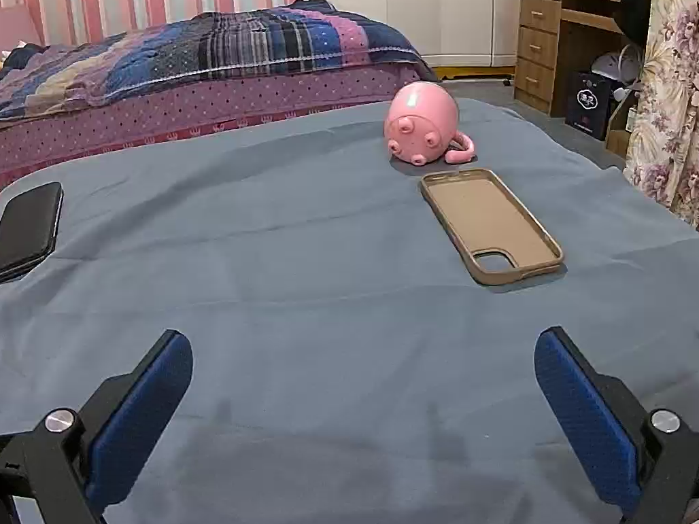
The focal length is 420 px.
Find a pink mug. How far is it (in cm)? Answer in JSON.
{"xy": [423, 116], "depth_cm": 41.0}
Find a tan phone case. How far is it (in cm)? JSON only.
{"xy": [476, 208], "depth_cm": 35.1}
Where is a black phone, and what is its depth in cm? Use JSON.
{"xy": [26, 230], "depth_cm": 32.1}
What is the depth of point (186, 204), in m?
0.372
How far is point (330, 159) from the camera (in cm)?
44.6
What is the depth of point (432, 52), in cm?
268.3
